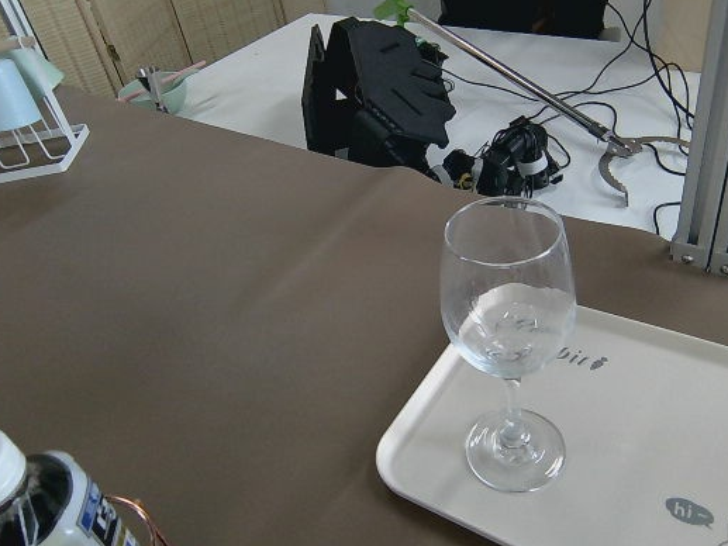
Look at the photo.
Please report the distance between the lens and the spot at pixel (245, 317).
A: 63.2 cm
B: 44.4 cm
A
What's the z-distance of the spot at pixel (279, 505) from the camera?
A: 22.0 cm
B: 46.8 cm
B
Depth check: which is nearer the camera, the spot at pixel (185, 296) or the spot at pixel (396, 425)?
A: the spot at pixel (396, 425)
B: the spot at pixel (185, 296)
A
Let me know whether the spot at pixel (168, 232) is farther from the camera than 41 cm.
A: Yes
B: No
A
